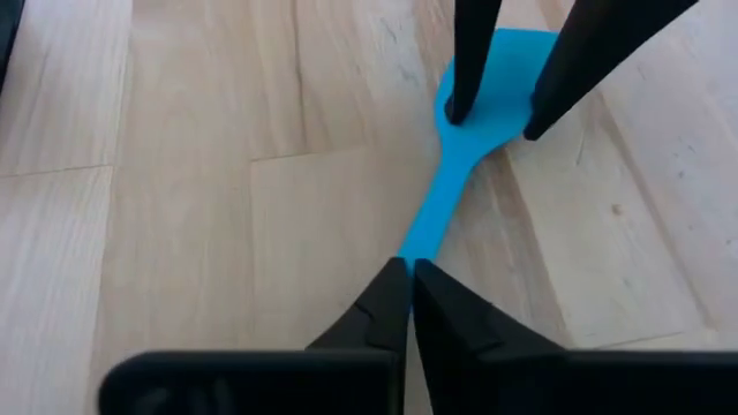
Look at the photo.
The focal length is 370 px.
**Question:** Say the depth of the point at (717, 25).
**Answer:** 13.4 centimeters.

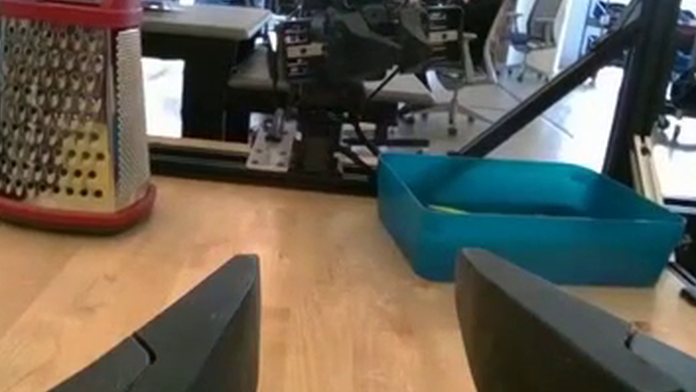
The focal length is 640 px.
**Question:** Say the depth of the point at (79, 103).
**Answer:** 54.1 centimeters.

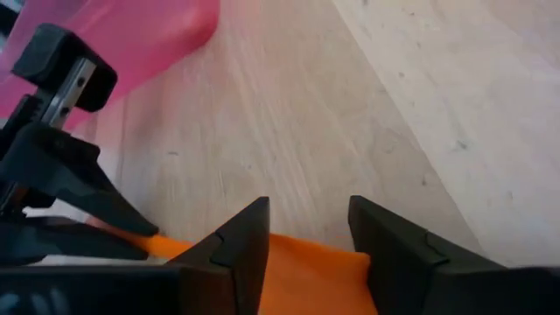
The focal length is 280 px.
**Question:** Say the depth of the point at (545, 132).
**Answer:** 8.1 centimeters.

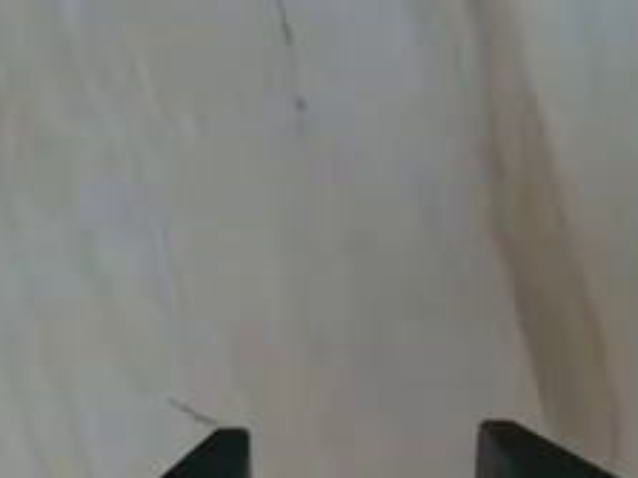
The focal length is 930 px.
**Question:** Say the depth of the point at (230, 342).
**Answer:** 15.2 centimeters.

